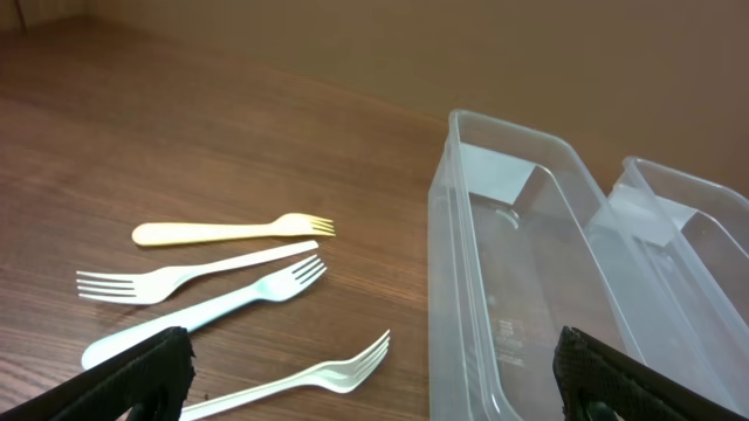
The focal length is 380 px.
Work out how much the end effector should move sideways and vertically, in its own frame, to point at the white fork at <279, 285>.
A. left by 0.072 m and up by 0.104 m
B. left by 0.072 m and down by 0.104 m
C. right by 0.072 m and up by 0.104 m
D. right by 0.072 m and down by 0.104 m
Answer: B
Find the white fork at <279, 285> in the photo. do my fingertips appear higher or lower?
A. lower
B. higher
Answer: A
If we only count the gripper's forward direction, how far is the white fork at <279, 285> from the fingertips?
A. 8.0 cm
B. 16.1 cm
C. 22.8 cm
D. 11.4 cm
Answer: B
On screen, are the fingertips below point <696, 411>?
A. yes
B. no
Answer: B
